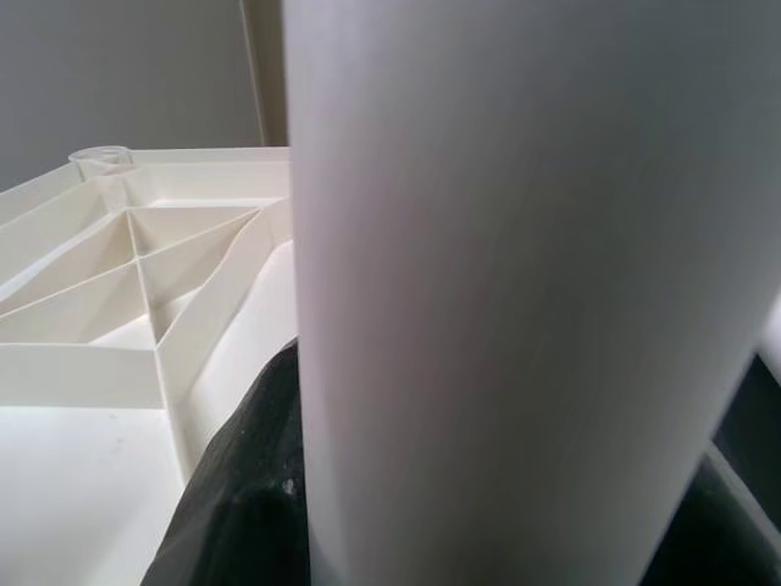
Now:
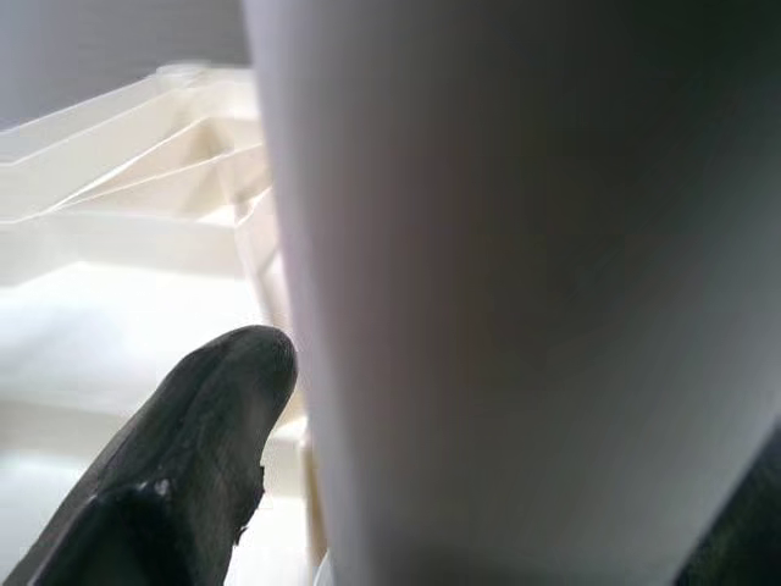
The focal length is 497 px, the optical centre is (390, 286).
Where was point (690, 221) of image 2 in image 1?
out of view
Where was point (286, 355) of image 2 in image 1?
on the gripper
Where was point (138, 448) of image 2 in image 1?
on the gripper
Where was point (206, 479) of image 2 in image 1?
on the gripper
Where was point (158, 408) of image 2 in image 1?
on the gripper
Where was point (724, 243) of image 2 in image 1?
out of view
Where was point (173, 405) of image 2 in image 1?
on the gripper
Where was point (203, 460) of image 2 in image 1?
on the gripper
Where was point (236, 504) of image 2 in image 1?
on the gripper
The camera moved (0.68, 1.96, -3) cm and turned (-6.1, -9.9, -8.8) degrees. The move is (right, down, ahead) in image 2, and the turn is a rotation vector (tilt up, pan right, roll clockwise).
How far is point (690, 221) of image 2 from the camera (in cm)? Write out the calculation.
Same point in image 1: out of view, so can't triangulate
Depth by eye ≈ 4.8 cm
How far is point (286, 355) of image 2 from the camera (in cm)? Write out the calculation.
Same point in image 1: it moves with the camera, so can't triangulate
Depth by eye ≈ 8.9 cm
